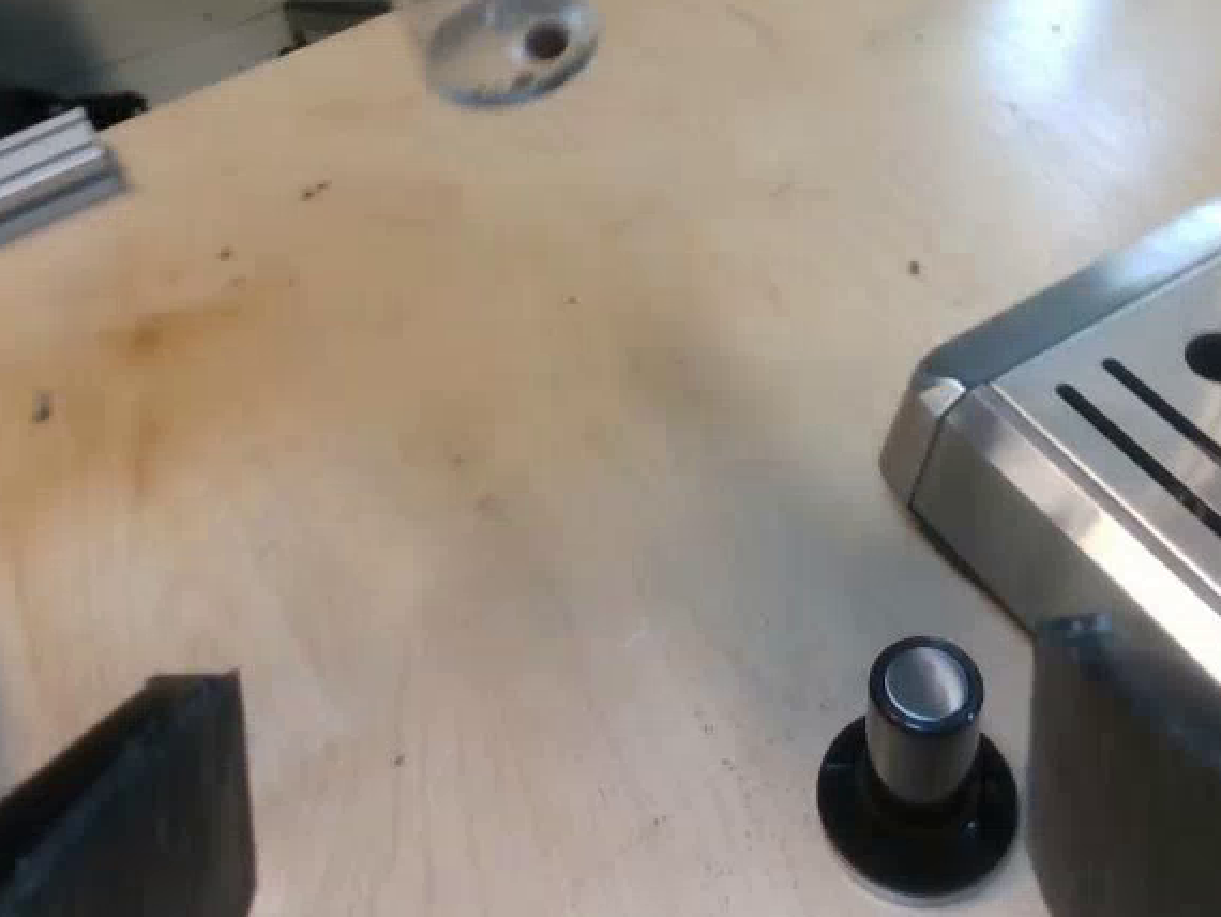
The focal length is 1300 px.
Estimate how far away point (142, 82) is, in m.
1.835
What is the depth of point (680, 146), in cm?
52.8
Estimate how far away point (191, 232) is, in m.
0.536
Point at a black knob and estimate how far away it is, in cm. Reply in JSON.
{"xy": [913, 787], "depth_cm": 30.6}
